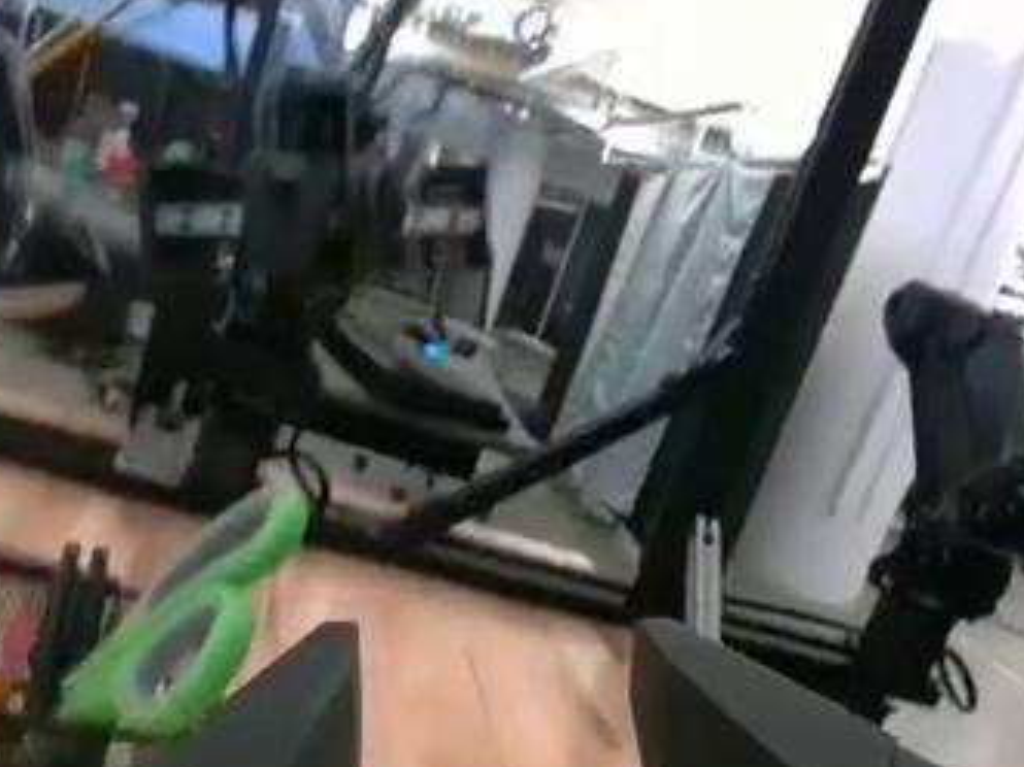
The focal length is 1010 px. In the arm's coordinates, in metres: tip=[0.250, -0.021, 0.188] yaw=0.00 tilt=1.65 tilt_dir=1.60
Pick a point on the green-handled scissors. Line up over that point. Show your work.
Green-handled scissors: pixel (184, 620)
Going straight down, the gripper lands: below the image
Offset right in the image ≈ -0.047 m
Offset up in the image ≈ 0.130 m
Image right, in the arm's axes = (cos(yaw), sin(yaw)) = (cos(0.00), sin(0.00)) = (1.000, 0.000)
Image up, in the arm's axes = (-sin(yaw), cos(yaw)) = (0.000, 1.000)
Move = offset right × image right + offset up × image up = -0.047 × (1.000, 0.000) + 0.130 × (0.000, 1.000) = (-0.047, 0.130) m
Target = tip + move = (0.250, -0.021) + (-0.047, 0.130) = (0.203, 0.109) m
Distance to move = √((-0.047)² + 0.130²) = 0.138 m
Already lined up (within 0.02 m)? 0.138 ≥ 0.02, so no
